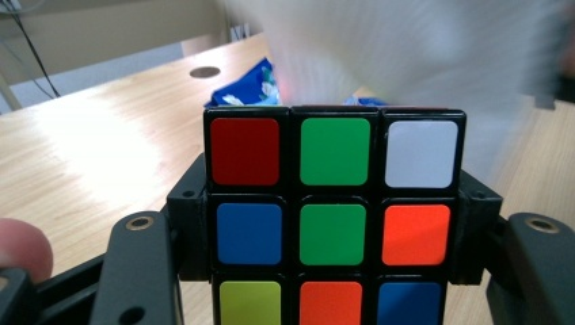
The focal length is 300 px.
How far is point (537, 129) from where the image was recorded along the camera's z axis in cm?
34.4

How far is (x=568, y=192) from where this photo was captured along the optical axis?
0.263 m

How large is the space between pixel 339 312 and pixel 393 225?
27 millimetres

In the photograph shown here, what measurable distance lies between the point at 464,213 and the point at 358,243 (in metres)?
0.027

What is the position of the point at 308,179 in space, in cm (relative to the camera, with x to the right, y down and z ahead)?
(0.5, 0.4, 7.2)

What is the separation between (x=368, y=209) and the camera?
7.3cm

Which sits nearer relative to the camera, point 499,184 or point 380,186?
point 380,186

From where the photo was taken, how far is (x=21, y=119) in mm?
362

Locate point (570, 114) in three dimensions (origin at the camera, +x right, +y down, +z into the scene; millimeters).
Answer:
(358, -61, 370)

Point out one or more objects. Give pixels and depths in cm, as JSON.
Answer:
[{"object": "colour cube", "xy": [332, 224], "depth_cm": 7.3}]

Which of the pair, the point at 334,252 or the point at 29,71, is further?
the point at 29,71

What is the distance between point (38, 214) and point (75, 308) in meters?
0.244

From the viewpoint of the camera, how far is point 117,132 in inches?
13.41

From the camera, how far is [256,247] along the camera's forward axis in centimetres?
7.5

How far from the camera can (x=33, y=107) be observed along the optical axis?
1.270 feet

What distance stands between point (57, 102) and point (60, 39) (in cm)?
115.2

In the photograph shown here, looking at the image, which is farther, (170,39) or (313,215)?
(170,39)

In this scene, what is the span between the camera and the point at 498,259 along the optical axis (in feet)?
0.225
